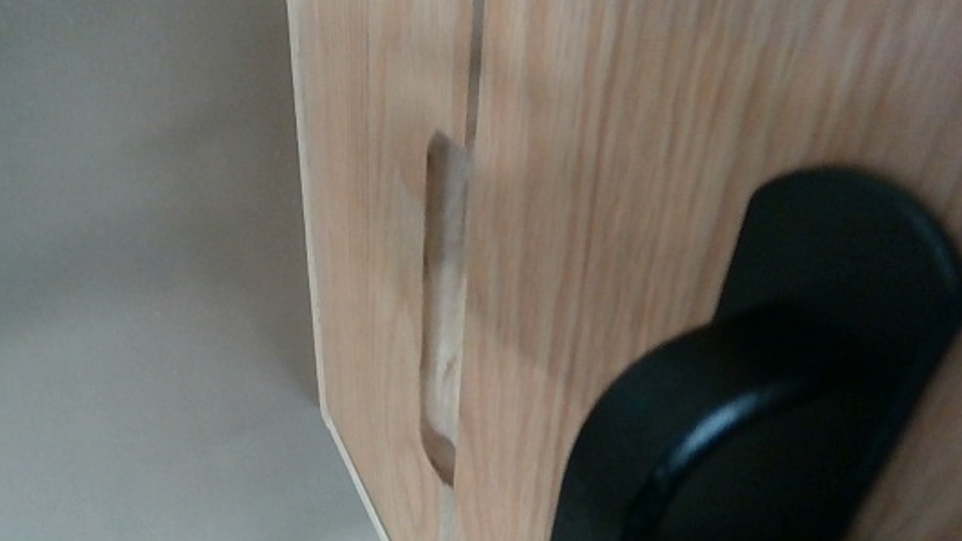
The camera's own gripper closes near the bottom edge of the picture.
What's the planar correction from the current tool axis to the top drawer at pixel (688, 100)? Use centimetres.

Move 5.4 centimetres to the right and 9.2 centimetres up to align with the top drawer at pixel (688, 100).

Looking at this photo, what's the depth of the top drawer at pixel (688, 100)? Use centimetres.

Roughly 10.5 centimetres.

